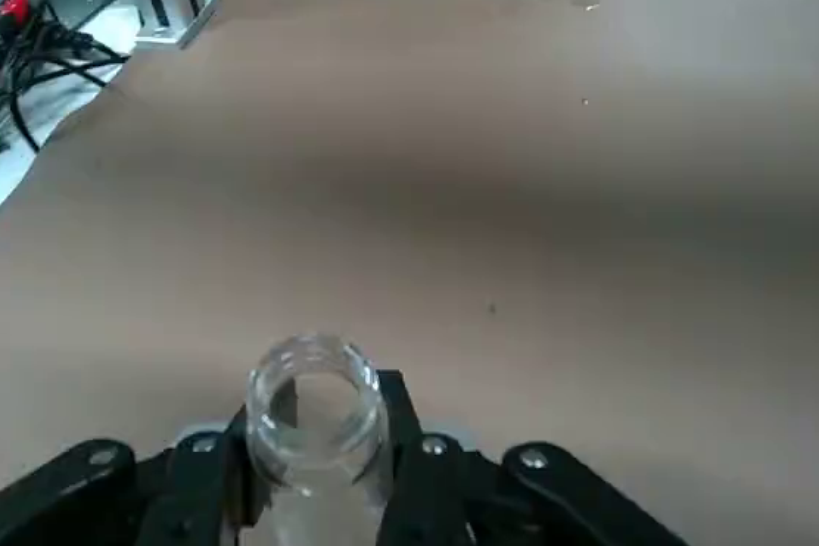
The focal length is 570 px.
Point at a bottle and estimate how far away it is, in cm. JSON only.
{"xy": [315, 440], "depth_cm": 11.1}
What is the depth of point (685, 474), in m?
0.219
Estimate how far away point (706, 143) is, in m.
0.337
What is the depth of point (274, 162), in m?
0.356
